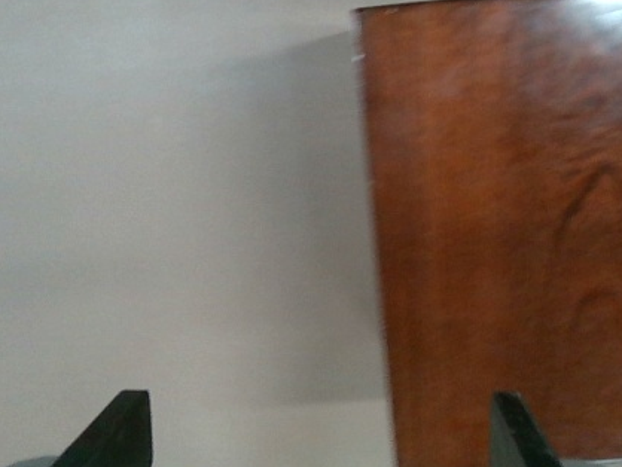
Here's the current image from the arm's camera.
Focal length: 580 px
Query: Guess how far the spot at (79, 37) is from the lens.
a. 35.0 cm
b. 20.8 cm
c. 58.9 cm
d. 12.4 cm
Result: c. 58.9 cm
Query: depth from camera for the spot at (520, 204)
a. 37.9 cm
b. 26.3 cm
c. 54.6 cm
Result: a. 37.9 cm
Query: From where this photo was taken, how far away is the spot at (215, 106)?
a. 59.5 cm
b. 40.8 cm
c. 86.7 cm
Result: a. 59.5 cm
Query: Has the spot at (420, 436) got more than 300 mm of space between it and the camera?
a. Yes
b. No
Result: a. Yes
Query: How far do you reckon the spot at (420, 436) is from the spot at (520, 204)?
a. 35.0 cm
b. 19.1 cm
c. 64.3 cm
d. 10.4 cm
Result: b. 19.1 cm
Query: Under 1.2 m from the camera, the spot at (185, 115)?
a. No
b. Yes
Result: b. Yes
